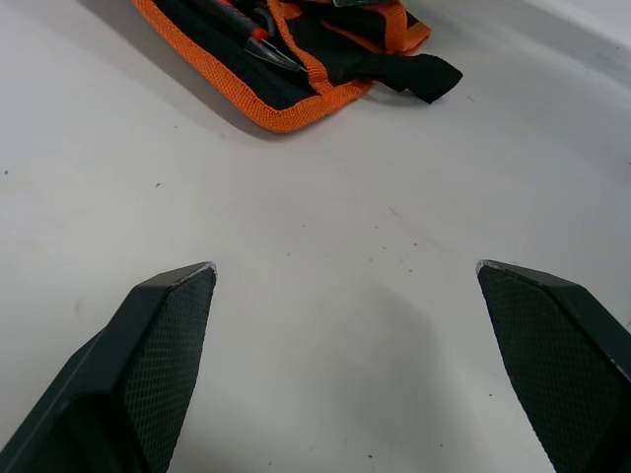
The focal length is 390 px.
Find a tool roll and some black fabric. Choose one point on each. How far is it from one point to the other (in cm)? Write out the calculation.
Tool roll: at (290, 63), depth ≈ 16.9 cm
Black fabric: at (281, 88), depth ≈ 16.3 cm
Difference across the image ≈ 1.4 cm
Depth difference = 16.9 − 16.3 = 0.6 cm
Distance = √(difference across the image² + depth difference²) = √(1.4² + 0.6²) = 1.5 cm
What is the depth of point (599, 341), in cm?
6.1
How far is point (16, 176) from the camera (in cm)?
12.5
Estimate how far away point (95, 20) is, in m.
0.179
